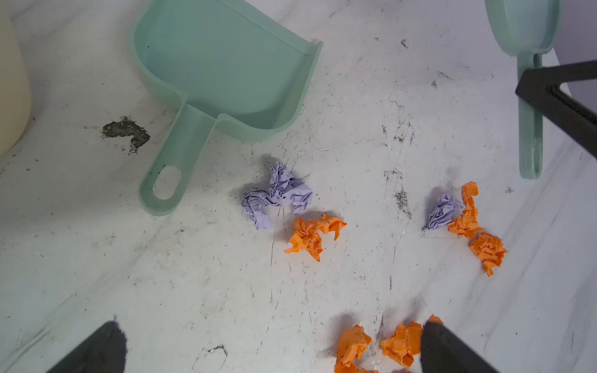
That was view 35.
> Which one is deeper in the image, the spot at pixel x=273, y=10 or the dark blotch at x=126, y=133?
spot at pixel x=273, y=10
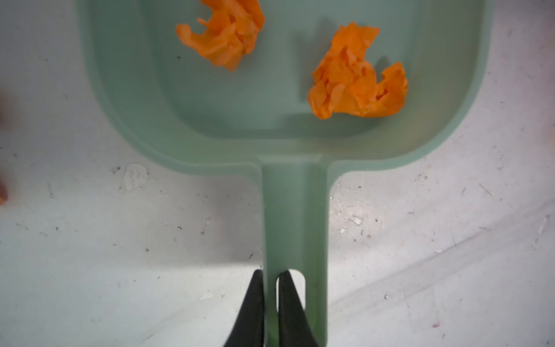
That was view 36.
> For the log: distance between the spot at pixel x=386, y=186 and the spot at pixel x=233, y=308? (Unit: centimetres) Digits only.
11.8
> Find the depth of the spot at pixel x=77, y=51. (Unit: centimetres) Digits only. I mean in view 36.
9.2
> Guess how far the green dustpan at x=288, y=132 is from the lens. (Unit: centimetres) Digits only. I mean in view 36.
10.0
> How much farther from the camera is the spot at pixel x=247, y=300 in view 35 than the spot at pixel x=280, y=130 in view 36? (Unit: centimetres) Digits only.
13.3
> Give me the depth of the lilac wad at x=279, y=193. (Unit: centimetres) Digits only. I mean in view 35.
24.3
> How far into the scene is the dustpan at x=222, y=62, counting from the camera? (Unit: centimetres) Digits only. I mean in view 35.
25.3
